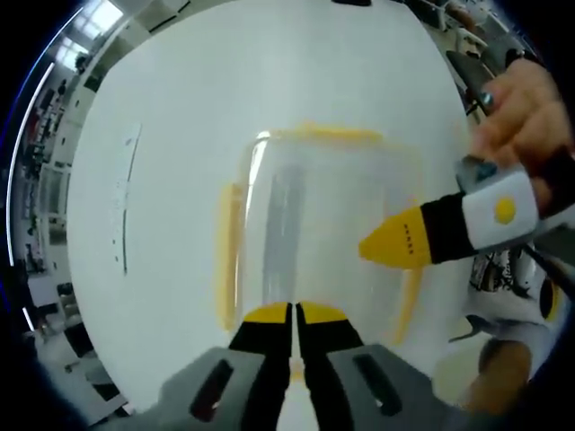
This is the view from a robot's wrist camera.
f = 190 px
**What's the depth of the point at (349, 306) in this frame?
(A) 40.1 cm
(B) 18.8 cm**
(B) 18.8 cm

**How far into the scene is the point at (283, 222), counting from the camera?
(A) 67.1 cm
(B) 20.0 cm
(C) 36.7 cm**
(B) 20.0 cm

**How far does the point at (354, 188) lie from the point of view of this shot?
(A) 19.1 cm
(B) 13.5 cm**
(A) 19.1 cm

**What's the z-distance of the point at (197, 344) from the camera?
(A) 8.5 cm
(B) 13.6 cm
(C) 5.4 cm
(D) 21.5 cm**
(D) 21.5 cm

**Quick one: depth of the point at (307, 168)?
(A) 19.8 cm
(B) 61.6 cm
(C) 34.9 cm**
(A) 19.8 cm

